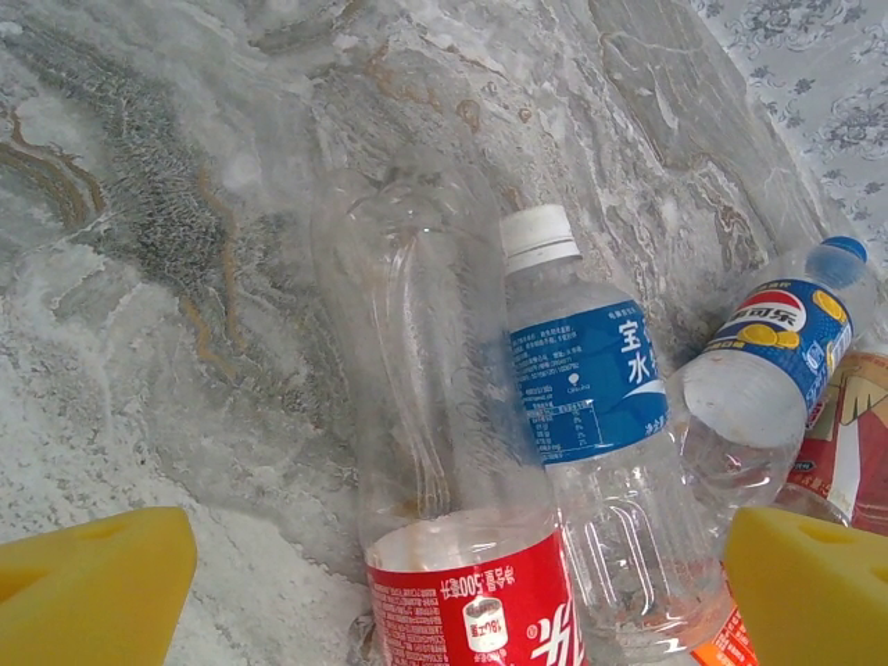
(1) To approach the blue Chinese-lettered label near 593,394 from its side facing away from the gripper, should you come in from the right or left, in the camera's view?
Solution: Right
(2) Suppose you tipped the photo onto its side so its top edge faced right. Which of the red label near 504,611 or the blue Chinese-lettered label near 593,394 would sit nearer the left edge?
Solution: The red label
(3) Is a left pan the correct fix for the blue Chinese-lettered label near 593,394 being off-centre?
Solution: No
